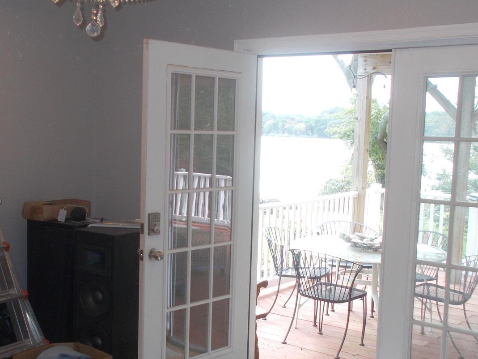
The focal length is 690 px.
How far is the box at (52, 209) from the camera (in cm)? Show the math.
Edge pixels: (22, 212), (91, 207)
Actual span ≈ 45.2 cm
Apparent span = √((91 − 22)² + (212 − 207)²) = 69 px
Distance = focal length × actual span ÷ apparent span = 690 × 45.2 ÷ 69 = 452.0 cm
